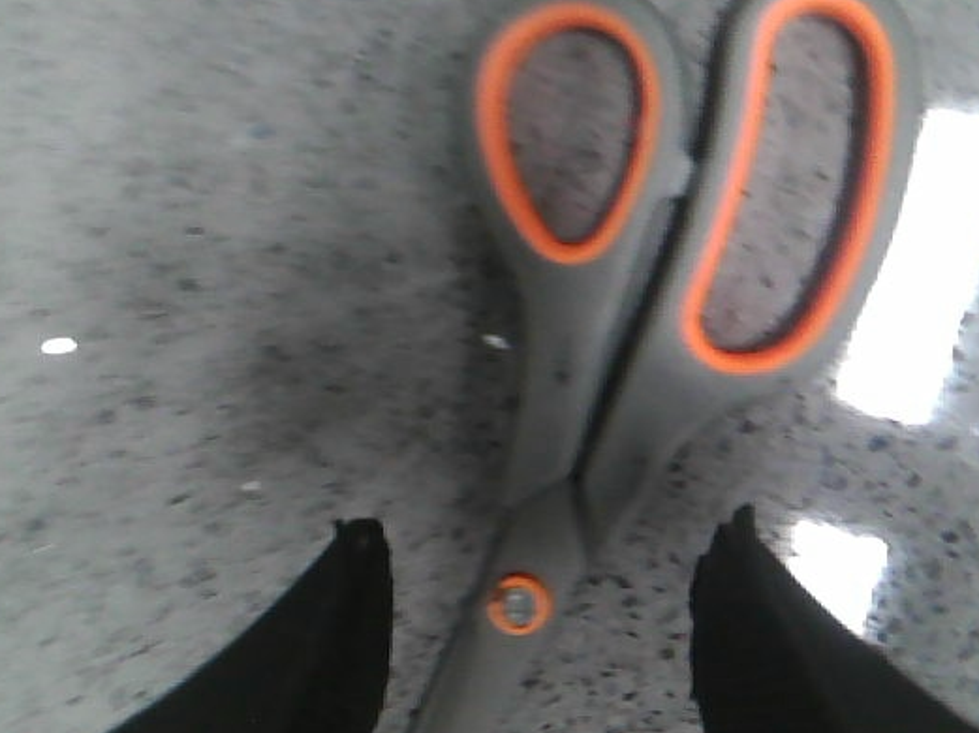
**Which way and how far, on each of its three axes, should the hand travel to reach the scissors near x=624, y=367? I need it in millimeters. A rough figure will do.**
14 millimetres right; 9 millimetres up; 51 millimetres forward

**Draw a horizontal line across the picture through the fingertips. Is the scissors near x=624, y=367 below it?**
no

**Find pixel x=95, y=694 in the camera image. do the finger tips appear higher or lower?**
higher

